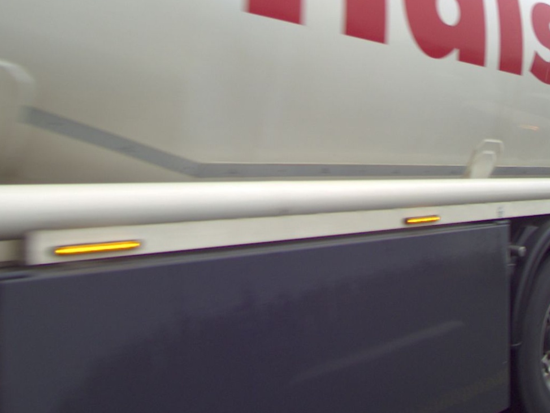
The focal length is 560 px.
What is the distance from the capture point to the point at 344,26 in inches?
82.0

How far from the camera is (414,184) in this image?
99.1 inches

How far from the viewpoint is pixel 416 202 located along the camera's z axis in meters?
2.45

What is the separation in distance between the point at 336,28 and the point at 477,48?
859 millimetres

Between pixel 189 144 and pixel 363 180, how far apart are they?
665 millimetres

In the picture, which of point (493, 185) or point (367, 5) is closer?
point (367, 5)

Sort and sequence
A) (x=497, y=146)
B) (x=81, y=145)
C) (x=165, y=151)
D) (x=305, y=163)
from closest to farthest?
1. (x=81, y=145)
2. (x=165, y=151)
3. (x=305, y=163)
4. (x=497, y=146)

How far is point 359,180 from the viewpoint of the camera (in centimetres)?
206

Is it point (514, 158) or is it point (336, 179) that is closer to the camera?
point (336, 179)

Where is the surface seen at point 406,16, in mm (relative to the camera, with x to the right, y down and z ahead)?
(562, -783, 2339)

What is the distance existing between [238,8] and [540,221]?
2403 mm

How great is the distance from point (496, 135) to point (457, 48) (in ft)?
2.57

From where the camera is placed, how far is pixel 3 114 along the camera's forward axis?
1.62m

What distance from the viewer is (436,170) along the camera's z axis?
2761mm

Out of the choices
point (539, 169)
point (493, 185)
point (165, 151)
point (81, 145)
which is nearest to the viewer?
point (81, 145)

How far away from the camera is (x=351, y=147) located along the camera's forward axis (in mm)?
2378

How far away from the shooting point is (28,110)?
5.03 feet

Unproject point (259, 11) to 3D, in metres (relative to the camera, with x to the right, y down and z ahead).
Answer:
(-0.05, -0.57, 1.68)

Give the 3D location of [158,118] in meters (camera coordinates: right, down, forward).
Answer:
(-0.36, -0.26, 1.73)

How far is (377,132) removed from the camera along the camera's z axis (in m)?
2.46

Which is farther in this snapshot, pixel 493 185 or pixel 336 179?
pixel 493 185

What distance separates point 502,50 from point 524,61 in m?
0.24

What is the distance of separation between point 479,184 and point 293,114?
4.14ft
